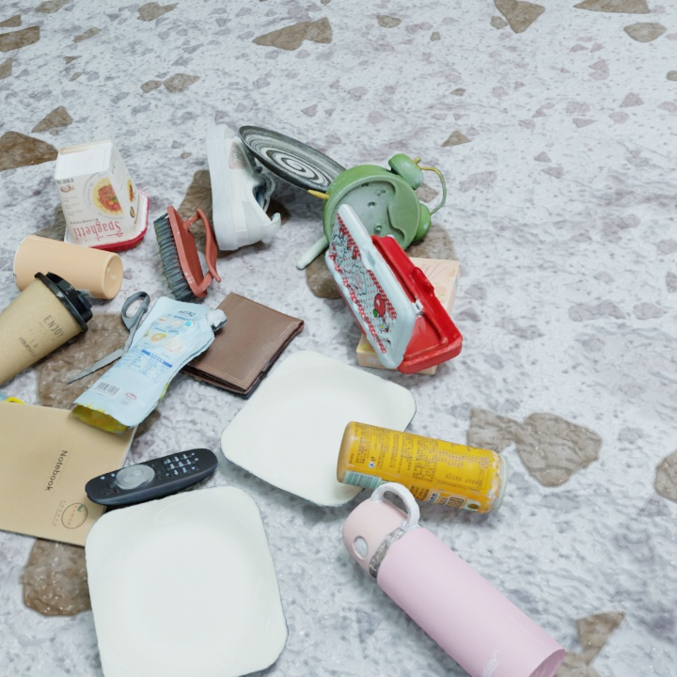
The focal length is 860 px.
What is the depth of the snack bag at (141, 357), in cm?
95.2
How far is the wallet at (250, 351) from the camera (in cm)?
98.5
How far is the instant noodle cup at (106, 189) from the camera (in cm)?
116.0
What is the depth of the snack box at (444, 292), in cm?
96.7
